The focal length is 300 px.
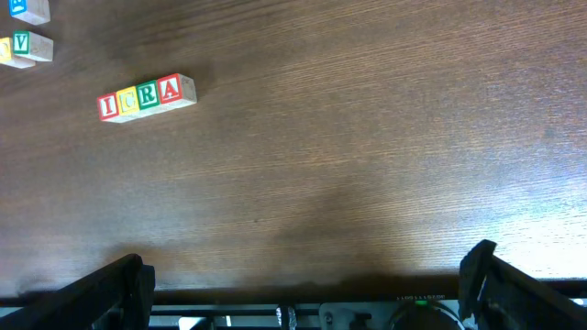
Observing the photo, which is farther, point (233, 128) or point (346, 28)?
point (233, 128)

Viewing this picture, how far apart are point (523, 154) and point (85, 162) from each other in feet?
1.719

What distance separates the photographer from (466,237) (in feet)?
0.955

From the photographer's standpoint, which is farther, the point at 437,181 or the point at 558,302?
the point at 437,181

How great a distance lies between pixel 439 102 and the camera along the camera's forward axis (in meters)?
0.293

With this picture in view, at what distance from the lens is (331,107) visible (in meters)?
0.321

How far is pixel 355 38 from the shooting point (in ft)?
1.022

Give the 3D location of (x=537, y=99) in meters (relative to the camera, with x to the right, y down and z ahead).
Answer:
(0.227, -0.059, 0.271)

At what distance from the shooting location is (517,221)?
27.9 centimetres

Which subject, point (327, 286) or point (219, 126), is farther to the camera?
point (219, 126)

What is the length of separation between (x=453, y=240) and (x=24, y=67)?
2.002 feet

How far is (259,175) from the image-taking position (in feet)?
1.135

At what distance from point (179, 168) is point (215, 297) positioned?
0.549 feet

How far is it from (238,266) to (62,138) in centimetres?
31.5

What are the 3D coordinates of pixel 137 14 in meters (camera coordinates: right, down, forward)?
(-0.199, -0.194, 0.382)

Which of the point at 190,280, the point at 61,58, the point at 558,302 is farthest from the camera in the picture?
the point at 61,58

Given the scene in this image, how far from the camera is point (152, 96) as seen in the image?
1.130 ft

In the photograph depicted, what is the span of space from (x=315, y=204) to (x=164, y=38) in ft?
0.912

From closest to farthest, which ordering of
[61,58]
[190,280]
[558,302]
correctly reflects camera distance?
1. [558,302]
2. [190,280]
3. [61,58]

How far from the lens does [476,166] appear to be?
286 millimetres

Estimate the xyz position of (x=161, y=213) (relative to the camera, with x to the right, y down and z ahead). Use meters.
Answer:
(-0.167, 0.064, 0.384)

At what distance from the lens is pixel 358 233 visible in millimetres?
319

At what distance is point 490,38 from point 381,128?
0.424 ft
